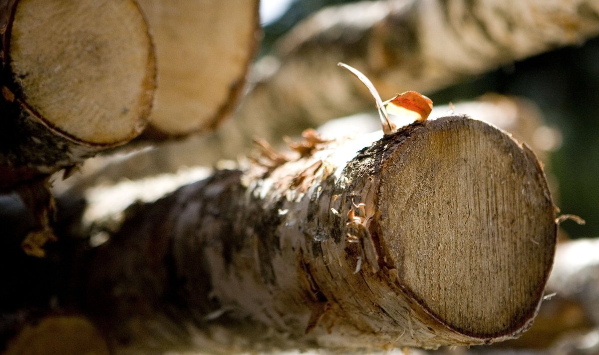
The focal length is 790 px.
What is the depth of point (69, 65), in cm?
47.1
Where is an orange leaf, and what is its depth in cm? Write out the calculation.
Pixel: (410, 104)
Edges: (384, 102), (432, 106)
Size in pixels = sqrt((432 - 384)**2 + (106 - 102)**2) = 48 px
Physical size ~ 2.6 cm
Distance = focal length * physical size / size in pixels = 790 * 2.6 / 48 = 42.8 cm
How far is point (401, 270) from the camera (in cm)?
39.9
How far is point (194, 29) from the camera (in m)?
0.645
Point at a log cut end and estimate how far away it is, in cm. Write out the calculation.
Pixel: (468, 227)
Edges: (434, 121), (500, 337)
Size in pixels = sqrt((500 - 434)**2 + (337 - 121)**2) = 226 px
Physical size ~ 12.1 cm
Distance = focal length * physical size / size in pixels = 790 * 12.1 / 226 = 42.3 cm
